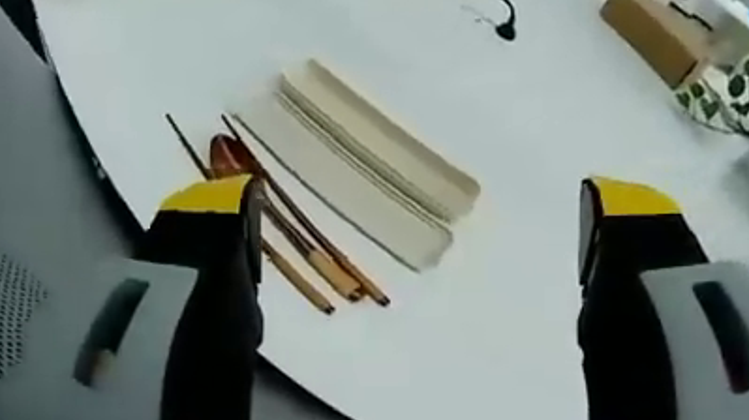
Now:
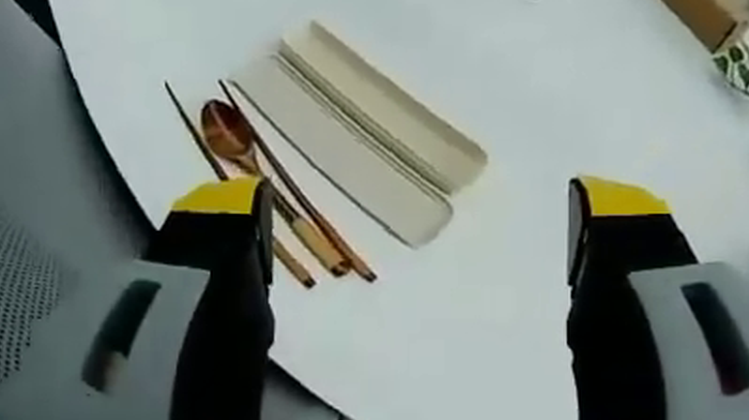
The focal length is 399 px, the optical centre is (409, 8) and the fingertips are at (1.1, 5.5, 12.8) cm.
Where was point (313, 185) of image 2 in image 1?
[322, 217]
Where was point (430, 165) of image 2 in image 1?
[429, 196]
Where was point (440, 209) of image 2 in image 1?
[439, 236]
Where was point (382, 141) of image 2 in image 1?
[382, 175]
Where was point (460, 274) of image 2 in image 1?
[464, 297]
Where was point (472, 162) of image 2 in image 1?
[464, 193]
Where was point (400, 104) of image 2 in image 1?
[397, 140]
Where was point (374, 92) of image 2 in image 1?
[372, 129]
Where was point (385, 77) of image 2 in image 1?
[383, 115]
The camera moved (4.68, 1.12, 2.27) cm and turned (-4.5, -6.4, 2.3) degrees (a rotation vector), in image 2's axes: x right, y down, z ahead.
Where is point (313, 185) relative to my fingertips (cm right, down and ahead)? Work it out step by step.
Same point in image 1: (322, 217)
Lens distortion: noticeable, but triangulation still works here
With the camera's turn undone = (322, 217) rotated by (4.5, 6.4, -2.3) degrees = (377, 178)
Parallax in x = 377 - 313 = 64 px
Pixels from centre = 377 - 409 = -32 px
Depth = (focal length · move right - pixels from centre · move ahead) / parallax = (399 · 4.68 - (-32) · 2.27) / 64 = (1867.32 - (-72.64)) / 64 = 1939.96 / 64 = 30.3 cm
Right of the camera ≈ -8.1 cm
Down from the camera ≈ 14.9 cm
Offset = (right, down, depth) - fingertips = (-8.1, 14.9, 30.3) - (1.1, 5.5, 12.8) = (-9.2, 9.4, 17.5) cm
Would closing now pinch that exact spot? no
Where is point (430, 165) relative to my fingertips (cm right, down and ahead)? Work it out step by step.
Same point in image 1: (429, 196)
Lens distortion: noticeable, but triangulation still works here
With the camera's turn undone = (429, 196) rotated by (4.5, 6.4, -2.3) degrees = (480, 159)
Parallax in x = 480 - 430 = 50 px
Pixels from centre = 480 - 409 = 71 px
Depth = (focal length · move right - pixels from centre · move ahead) / parallax = (399 · 4.68 - 71 · 2.27) / 50 = (1867.32 - 161.17) / 50 = 1706.15 / 50 = 34.1 cm
Right of the camera ≈ 1.9 cm
Down from the camera ≈ 14.3 cm
Offset = (right, down, depth) - fingertips = (1.9, 14.3, 34.1) - (1.1, 5.5, 12.8) = (0.8, 8.8, 21.3) cm
Would closing now pinch that exact spot? no
